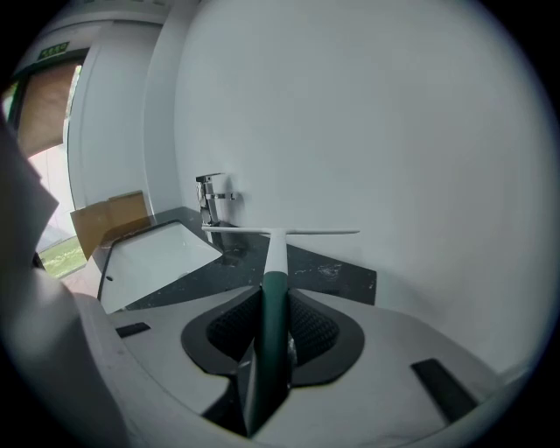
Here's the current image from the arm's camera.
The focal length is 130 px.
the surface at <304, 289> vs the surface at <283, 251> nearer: the surface at <283, 251>
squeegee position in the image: <276, 256>
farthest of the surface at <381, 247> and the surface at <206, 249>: the surface at <206, 249>
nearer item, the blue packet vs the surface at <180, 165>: not in this picture
